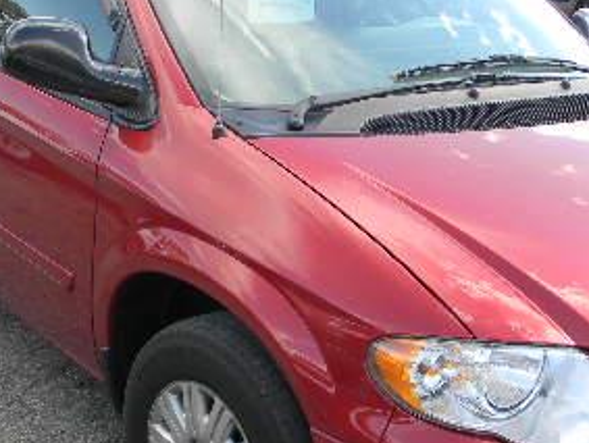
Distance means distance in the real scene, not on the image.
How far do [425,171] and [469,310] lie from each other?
490mm

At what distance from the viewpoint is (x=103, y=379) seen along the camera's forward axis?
314cm

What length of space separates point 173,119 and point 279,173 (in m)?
0.38

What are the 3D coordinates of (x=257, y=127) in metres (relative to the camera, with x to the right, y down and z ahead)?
(-0.09, -0.23, 2.68)

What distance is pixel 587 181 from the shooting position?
8.72ft

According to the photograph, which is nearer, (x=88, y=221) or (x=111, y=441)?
(x=88, y=221)

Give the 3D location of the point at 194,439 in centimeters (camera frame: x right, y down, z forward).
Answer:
(-24, 53, 267)

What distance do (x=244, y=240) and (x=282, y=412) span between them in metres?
0.39

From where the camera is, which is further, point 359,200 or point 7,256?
point 7,256

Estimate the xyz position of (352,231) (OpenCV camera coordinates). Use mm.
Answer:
(126, 22, 2339)

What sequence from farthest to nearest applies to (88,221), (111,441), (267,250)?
1. (111,441)
2. (88,221)
3. (267,250)

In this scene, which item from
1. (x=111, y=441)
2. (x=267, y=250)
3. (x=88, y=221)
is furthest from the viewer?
(x=111, y=441)

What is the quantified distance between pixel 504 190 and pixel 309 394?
687 millimetres

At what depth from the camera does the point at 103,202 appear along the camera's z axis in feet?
9.41

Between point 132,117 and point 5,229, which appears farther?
point 5,229

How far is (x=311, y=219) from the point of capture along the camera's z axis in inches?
94.0

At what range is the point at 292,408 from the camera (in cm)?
238

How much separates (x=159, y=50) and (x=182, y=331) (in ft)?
2.47

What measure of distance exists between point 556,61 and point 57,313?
1.75 meters

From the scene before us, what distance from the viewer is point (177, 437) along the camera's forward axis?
2727 millimetres

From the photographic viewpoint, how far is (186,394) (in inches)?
105

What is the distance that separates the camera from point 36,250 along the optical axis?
3251mm

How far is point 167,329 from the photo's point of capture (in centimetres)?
270
